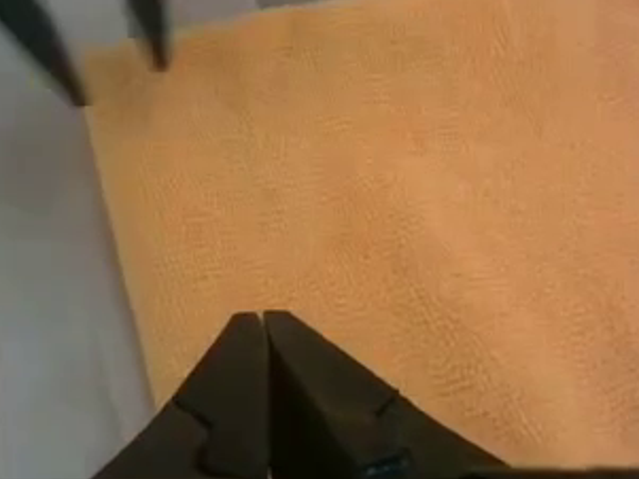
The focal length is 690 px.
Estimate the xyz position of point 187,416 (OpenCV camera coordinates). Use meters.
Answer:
(-0.013, 0.018, 0.069)

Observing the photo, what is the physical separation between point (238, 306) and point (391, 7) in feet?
0.393

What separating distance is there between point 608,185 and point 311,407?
0.162 metres

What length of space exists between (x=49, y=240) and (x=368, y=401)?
11.7 centimetres

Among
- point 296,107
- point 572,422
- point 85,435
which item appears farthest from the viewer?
point 296,107

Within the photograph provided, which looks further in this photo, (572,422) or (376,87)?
(376,87)

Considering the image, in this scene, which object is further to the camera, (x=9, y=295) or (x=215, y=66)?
(x=215, y=66)

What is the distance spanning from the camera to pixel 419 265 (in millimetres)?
183

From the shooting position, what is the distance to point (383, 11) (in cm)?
22.8

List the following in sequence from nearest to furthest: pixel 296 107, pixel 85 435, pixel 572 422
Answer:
1. pixel 85 435
2. pixel 572 422
3. pixel 296 107

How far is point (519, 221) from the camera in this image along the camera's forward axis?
0.198m

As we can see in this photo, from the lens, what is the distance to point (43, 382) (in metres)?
0.149

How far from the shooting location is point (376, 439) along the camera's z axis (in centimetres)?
6.8

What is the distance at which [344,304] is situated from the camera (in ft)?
0.567

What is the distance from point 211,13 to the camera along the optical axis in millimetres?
217

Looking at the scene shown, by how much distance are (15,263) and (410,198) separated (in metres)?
0.105

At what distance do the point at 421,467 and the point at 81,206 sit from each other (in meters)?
0.133

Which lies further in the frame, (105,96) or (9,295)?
(105,96)

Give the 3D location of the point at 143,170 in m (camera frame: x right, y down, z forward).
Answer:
(-0.047, -0.018, 0.179)

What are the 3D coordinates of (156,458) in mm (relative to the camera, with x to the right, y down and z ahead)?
(-15, 20, 60)

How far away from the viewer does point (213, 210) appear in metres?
0.177

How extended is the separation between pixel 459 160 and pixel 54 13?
130 mm

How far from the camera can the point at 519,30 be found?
23.6cm
